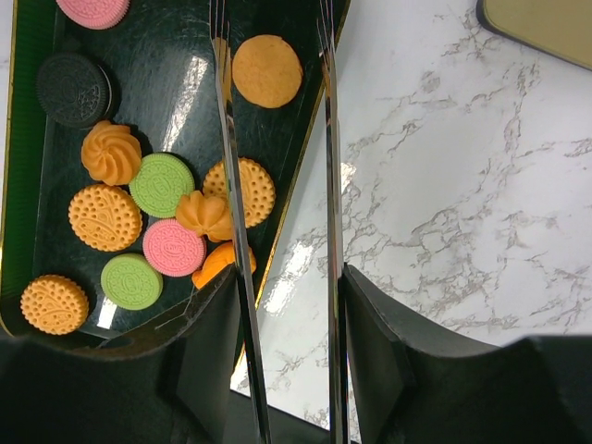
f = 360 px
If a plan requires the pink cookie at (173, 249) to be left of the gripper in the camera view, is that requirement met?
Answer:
yes
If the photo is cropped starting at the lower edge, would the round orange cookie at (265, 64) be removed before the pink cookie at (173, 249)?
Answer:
no
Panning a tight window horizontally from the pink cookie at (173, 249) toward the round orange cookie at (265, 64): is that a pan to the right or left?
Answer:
right
